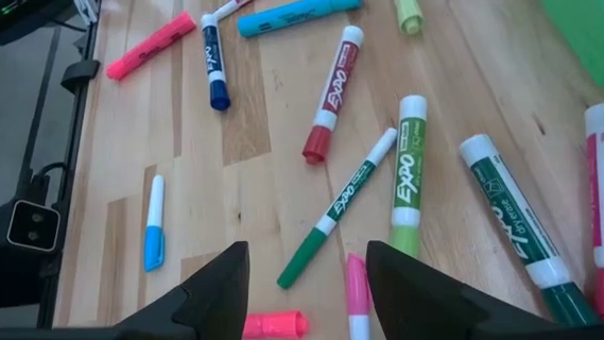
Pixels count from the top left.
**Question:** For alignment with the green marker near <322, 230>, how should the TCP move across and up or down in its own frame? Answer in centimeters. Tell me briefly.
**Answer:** It's 2.1 cm right and 4.9 cm down.

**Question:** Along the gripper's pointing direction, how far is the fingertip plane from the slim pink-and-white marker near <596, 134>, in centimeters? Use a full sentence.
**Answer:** Moving straight along its axis, the tool tip reaches the level of the slim pink-and-white marker near <596, 134> after 9.3 cm.

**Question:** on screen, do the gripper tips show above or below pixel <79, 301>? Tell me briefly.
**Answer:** The gripper tips appear above pixel <79, 301> in the photo.

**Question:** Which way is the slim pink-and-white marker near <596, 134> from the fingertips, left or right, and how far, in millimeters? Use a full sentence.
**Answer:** The arm's lateral step to align the jaws with the slim pink-and-white marker near <596, 134> is 166 mm right.

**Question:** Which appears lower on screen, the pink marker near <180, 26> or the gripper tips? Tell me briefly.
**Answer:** The gripper tips are lower in the image.

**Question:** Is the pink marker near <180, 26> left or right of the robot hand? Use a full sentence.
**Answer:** The lateral correction needed for the pink marker near <180, 26> is to the left.

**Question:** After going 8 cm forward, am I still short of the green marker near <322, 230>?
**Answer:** Yes

